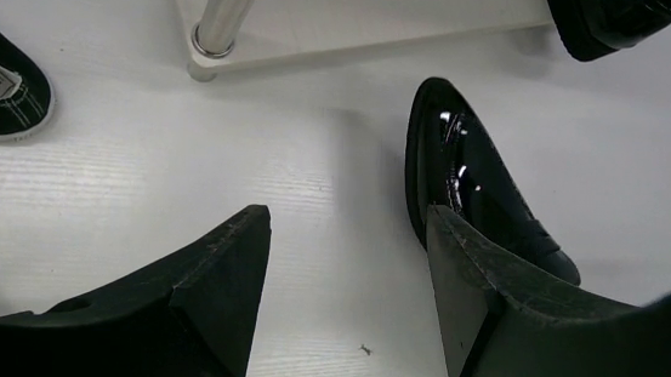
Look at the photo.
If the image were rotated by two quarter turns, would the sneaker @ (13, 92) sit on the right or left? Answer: right
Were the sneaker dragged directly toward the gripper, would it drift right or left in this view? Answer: right
